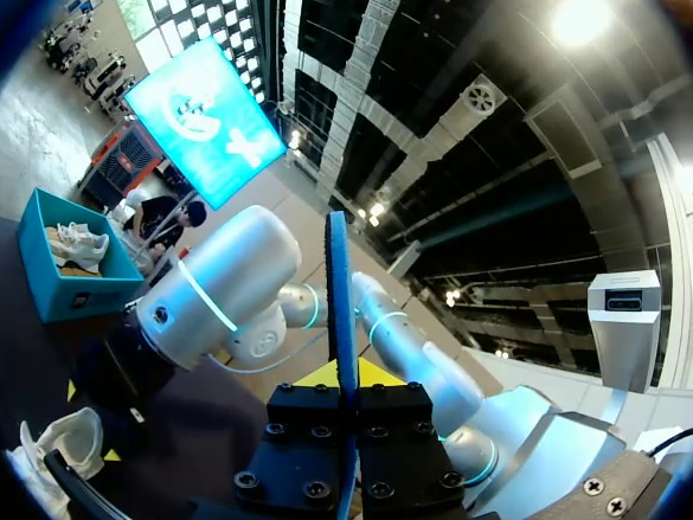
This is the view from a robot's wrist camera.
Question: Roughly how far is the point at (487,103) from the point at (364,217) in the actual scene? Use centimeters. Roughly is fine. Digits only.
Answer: 640

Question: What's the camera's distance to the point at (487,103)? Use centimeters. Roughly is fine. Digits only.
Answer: 342

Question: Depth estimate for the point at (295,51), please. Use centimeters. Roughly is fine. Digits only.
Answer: 495

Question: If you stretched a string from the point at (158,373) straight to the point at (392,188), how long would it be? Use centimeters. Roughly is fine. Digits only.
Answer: 763

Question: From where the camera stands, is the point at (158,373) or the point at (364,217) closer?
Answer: point at (158,373)

